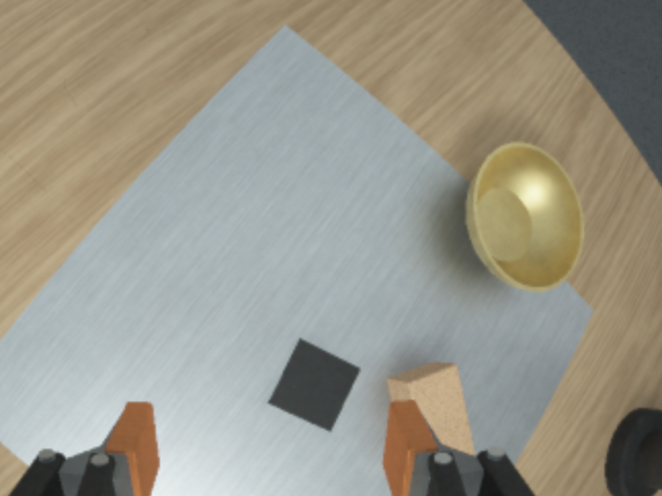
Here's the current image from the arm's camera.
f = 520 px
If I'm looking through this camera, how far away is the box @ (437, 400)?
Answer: around 31.5 cm
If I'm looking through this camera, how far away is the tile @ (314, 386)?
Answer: around 32.0 cm
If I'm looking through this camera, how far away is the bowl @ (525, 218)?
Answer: around 39.5 cm
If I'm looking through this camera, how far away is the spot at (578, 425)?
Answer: around 39.4 cm
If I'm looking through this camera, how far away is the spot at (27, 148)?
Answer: around 28.3 cm
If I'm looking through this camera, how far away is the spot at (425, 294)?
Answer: around 35.8 cm
